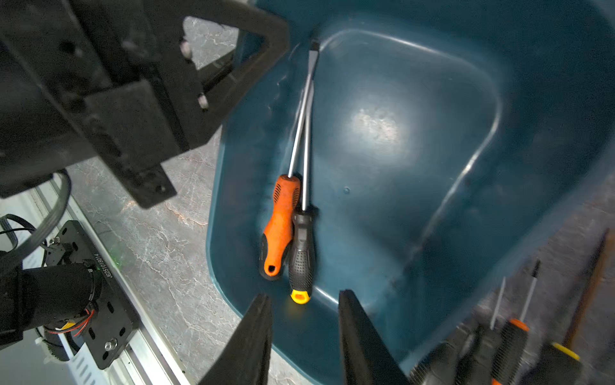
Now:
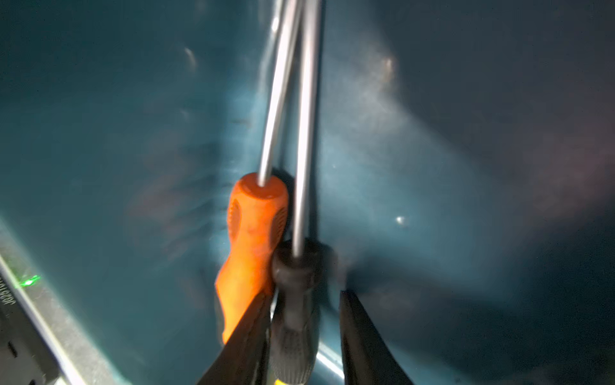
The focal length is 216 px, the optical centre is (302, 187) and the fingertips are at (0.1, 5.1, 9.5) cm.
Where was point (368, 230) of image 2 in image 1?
[331, 198]
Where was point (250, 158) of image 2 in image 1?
[283, 169]
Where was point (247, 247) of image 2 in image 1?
[282, 204]
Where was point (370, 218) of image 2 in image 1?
[331, 192]
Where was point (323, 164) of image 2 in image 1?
[314, 169]
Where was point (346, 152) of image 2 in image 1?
[319, 164]
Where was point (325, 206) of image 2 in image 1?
[315, 188]
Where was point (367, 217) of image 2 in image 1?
[330, 192]
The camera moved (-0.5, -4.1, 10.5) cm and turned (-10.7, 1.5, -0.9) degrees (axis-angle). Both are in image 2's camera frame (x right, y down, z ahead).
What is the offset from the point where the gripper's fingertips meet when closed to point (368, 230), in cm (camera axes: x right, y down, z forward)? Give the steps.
Match in image 1: (331, 198)
Lens distortion: small
Corrected for the turn = (331, 198) rotated by (10.7, -1.5, 0.9) degrees = (326, 158)
Parallax in y = 158 − 230 = -72 px
Pixels from centre = 158 − 187 = -29 px
Depth = (focal length × move down − pixels from centre × move ahead) ÷ parallax = (216 × (-4.1) − (-29) × 10.5) ÷ (-72) = (-885.6 − (-304.5)) ÷ (-72) = -581.1 ÷ (-72) = 8.1 cm
Right of the camera = (x − centre x) × depth ÷ focal length = (368 − 302) × 8.1 ÷ 216 = 2.5 cm
Down from the camera = (y − centre y) × depth ÷ focal length = (230 − 187) × 8.1 ÷ 216 = 1.6 cm
From the fingertips = (right, down, depth) − fingertips = (2.5, 1.6, 8.1) − (0.1, 5.1, 9.5) = (2.4, -3.5, -1.4) cm
Between the fingers? no
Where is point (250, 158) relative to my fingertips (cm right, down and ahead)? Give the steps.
Match in image 1: (283, 169)
Lens distortion: small
Corrected for the turn = (283, 169) rotated by (10.7, -1.5, 0.9) degrees = (277, 127)
Parallax in y = 127 − 158 = -31 px
Pixels from centre = 127 − 187 = -60 px
Depth = (focal length × move down − pixels from centre × move ahead) ÷ parallax = (216 × (-4.1) − (-60) × 10.5) ÷ (-31) = (-885.6 − (-630)) ÷ (-31) = -255.6 ÷ (-31) = 8.2 cm
Right of the camera = (x − centre x) × depth ÷ focal length = (250 − 302) × 8.2 ÷ 216 = -2.0 cm
Down from the camera = (y − centre y) × depth ÷ focal length = (158 − 187) × 8.2 ÷ 216 = -1.1 cm
From the fingertips = (right, down, depth) − fingertips = (-2.0, -1.1, 8.2) − (0.1, 5.1, 9.5) = (-2.1, -6.2, -1.3) cm
Between the fingers? no
